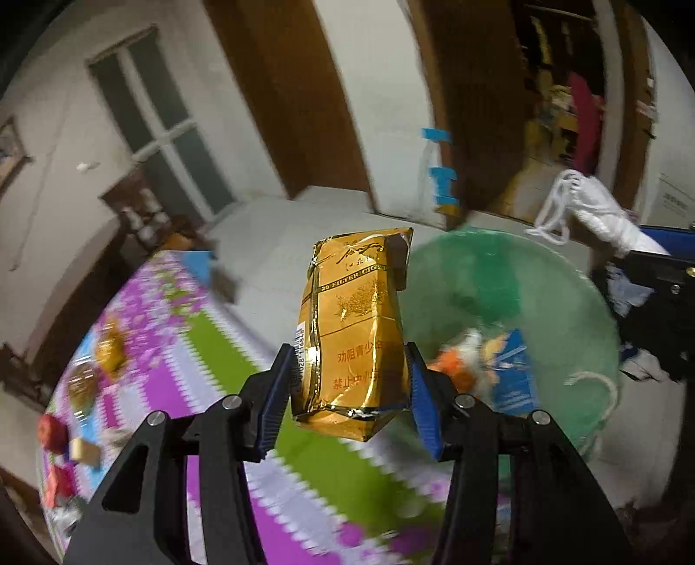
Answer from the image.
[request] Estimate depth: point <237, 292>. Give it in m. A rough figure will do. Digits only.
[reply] 1.5
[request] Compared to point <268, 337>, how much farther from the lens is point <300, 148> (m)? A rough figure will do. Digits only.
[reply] 0.7
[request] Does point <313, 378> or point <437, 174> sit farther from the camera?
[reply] point <437, 174>
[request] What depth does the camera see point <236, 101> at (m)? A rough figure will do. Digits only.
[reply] 1.5
